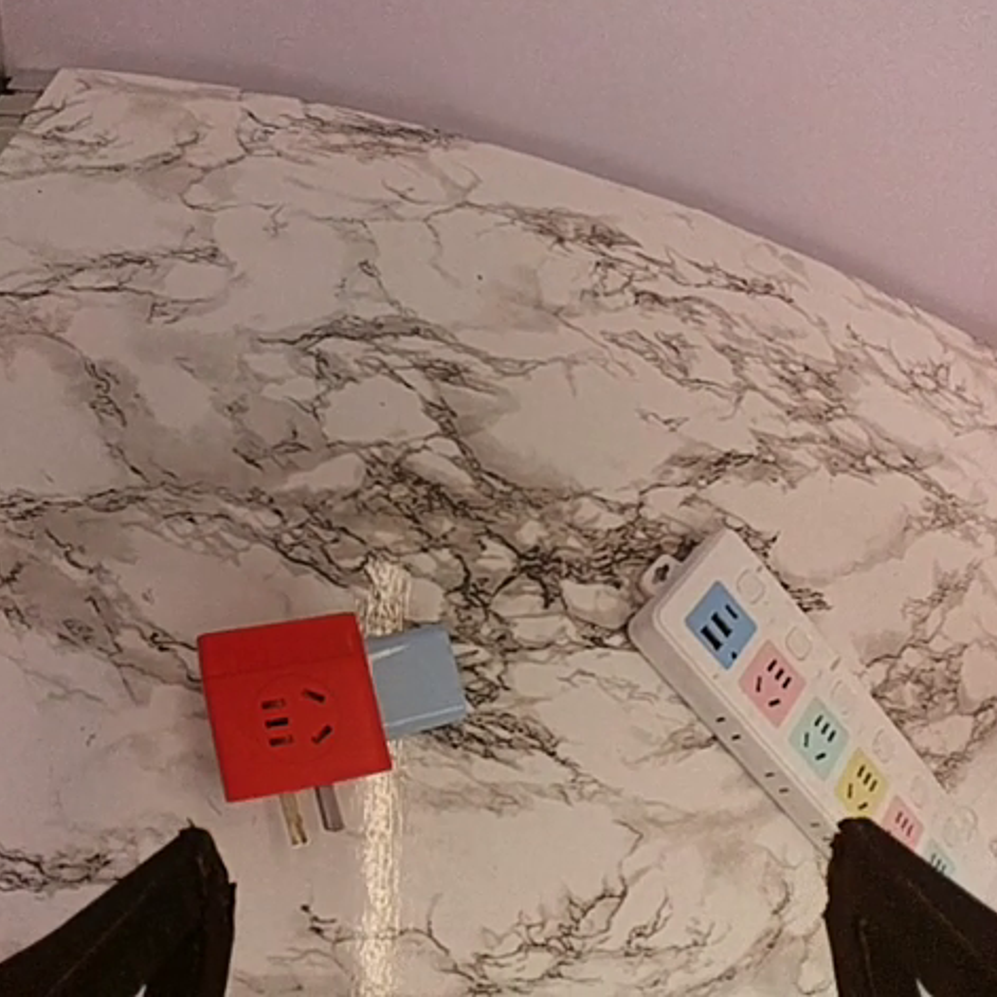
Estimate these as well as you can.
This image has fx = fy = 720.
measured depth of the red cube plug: 22.8 cm
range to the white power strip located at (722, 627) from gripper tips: 26.8 cm
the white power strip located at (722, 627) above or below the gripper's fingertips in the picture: above
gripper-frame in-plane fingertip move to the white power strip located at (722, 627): 9.8 cm right, 11.1 cm down
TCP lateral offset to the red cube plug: 7.9 cm left
